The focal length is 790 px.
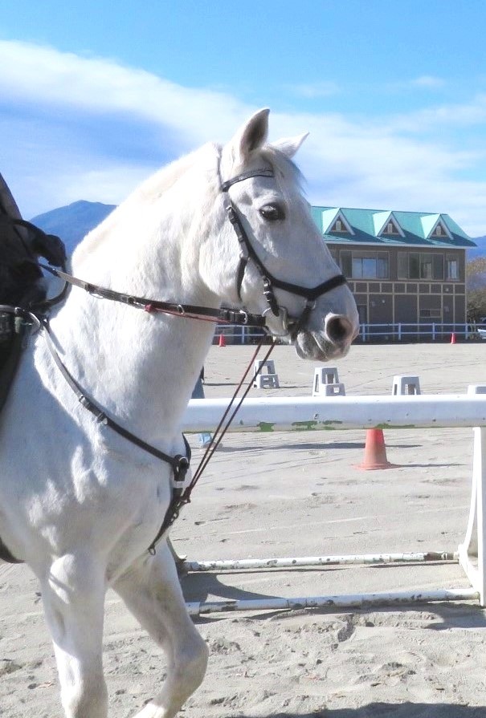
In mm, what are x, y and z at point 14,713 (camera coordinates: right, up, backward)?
(-1057, -1640, -3643)

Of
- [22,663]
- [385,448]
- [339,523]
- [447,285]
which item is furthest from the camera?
[447,285]

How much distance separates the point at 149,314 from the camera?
9.73 ft

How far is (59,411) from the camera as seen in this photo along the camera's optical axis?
2.94 metres

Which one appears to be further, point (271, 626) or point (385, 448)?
point (385, 448)

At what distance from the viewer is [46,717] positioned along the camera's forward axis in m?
3.62

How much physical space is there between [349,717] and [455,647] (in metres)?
0.97

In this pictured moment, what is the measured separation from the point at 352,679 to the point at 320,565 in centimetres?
157

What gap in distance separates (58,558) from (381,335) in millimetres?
45661

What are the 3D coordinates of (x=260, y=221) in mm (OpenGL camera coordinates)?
(62, 482, -2752)

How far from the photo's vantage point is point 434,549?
19.6 feet

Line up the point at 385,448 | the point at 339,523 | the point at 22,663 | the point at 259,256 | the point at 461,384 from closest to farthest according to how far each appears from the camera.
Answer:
the point at 259,256 → the point at 22,663 → the point at 339,523 → the point at 385,448 → the point at 461,384

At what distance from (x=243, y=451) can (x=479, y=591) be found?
17.6ft

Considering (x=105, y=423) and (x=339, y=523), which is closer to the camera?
(x=105, y=423)

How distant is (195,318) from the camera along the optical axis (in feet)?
9.59

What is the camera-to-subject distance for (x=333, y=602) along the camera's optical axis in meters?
4.86

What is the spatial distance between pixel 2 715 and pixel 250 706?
1141mm

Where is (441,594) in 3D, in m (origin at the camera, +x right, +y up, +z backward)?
(1.24, -1.48, -4.95)

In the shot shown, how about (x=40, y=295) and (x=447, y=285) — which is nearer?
(x=40, y=295)

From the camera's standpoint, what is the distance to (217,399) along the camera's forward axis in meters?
4.75

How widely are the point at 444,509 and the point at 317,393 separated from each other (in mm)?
6170

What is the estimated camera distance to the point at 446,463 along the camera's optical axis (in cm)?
905

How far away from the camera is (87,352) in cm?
303
